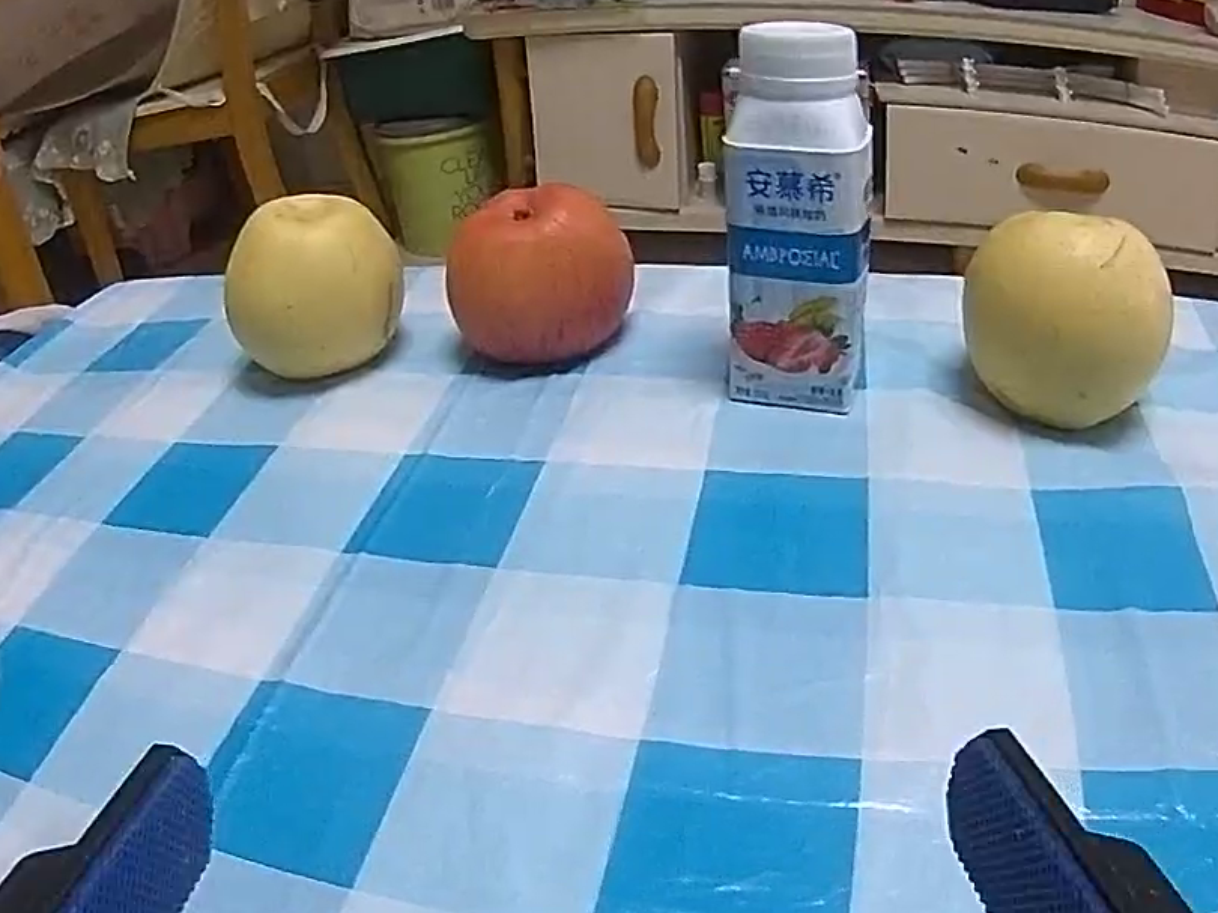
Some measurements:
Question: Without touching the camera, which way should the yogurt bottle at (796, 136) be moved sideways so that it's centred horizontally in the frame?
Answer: Left.

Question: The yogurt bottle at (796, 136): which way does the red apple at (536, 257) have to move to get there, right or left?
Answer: Right.

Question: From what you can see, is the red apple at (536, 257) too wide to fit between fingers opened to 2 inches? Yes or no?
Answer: Yes.

